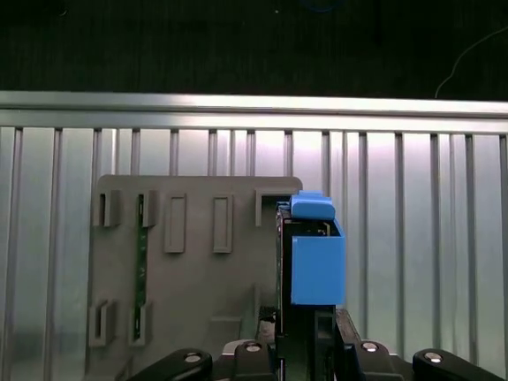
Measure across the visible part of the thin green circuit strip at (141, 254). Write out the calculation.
Real span ≈ 13.4 cm
Endpoints: (139, 338), (143, 195)
Span in the image = √((143 - 139)² + (338 - 195)²) = 143 px
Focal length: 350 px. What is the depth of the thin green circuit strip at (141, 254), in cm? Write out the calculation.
Depth = focal length × real span / span in the image = 350 × 13.4 / 143 = 32.8 cm
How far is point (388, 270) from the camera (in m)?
0.37
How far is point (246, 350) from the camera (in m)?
0.11
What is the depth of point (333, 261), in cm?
12.3
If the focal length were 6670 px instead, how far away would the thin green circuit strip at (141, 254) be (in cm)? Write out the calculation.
Depth = focal length × real span / span in the image = 6670 × 13.4 / 143 = 625.0 cm
